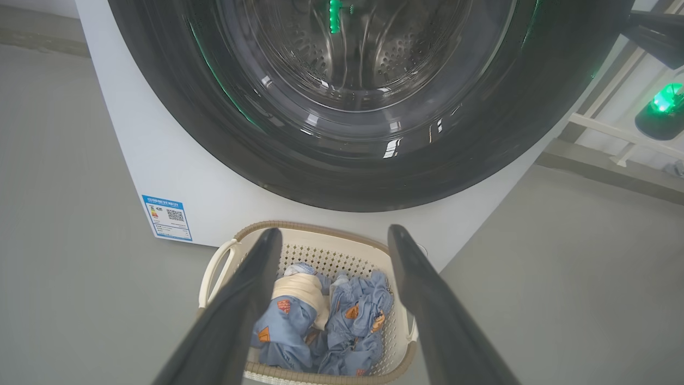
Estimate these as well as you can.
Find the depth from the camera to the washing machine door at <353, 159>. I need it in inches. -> 13.7 inches.
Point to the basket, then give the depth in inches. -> <321, 252>, 19.5 inches
